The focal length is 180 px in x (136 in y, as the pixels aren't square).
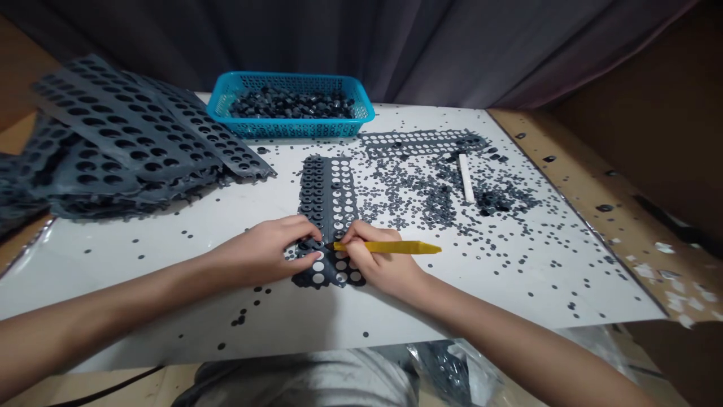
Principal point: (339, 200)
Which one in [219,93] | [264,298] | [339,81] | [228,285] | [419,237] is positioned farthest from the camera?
[339,81]

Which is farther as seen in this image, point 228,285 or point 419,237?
point 419,237

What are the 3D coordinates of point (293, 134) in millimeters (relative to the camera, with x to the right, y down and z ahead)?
(-87, -165, 333)

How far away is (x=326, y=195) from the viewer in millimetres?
285

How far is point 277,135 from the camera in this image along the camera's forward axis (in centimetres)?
33.4

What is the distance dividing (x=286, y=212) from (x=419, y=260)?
21.1cm

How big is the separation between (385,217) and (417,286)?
0.426ft

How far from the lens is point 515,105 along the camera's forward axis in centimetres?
46.8

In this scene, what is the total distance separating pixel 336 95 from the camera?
0.403 metres

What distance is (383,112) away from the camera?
1.408 ft

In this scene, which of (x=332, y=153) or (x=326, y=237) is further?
(x=332, y=153)

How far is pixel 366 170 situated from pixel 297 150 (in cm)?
14.1

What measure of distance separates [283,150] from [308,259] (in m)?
0.261

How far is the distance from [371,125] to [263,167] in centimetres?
27.3

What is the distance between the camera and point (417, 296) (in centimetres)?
16.5

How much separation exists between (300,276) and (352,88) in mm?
484

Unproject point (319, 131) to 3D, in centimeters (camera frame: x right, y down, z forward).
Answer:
(-3.9, -17.2, 33.4)

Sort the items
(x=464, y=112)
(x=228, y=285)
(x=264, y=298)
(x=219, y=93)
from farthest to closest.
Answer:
1. (x=464, y=112)
2. (x=219, y=93)
3. (x=264, y=298)
4. (x=228, y=285)

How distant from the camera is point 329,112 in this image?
0.338m

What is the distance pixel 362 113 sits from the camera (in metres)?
0.350

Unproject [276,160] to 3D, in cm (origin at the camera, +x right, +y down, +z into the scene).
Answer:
(-11.4, -9.4, 31.5)

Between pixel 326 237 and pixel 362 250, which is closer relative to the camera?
pixel 362 250

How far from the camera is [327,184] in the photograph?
295 millimetres
